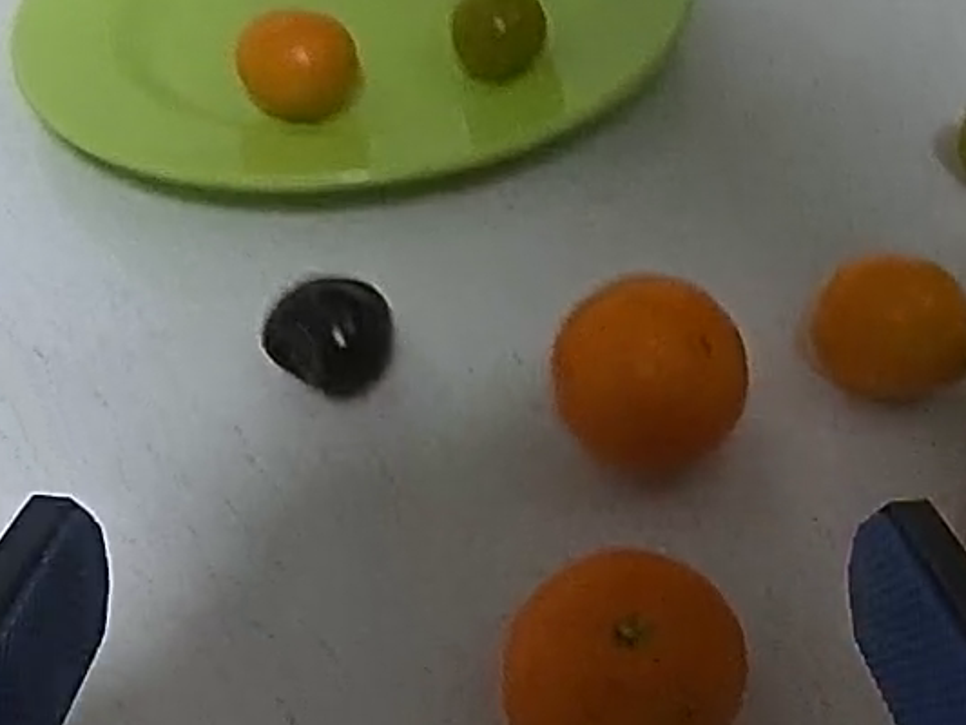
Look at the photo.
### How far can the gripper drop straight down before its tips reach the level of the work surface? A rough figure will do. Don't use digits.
seventy-seven millimetres

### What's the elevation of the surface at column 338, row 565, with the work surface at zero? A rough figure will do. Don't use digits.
zero millimetres

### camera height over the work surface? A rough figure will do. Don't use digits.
one hundred eighty-nine millimetres

